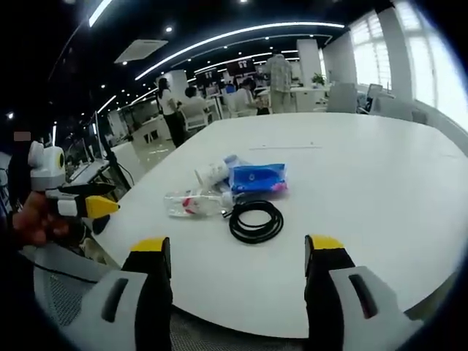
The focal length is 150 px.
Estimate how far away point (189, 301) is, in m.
0.178
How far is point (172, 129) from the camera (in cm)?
312.3
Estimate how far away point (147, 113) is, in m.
5.014
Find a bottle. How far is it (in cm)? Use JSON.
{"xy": [199, 201], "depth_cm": 33.4}
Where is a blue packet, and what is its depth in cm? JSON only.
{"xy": [265, 178], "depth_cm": 37.5}
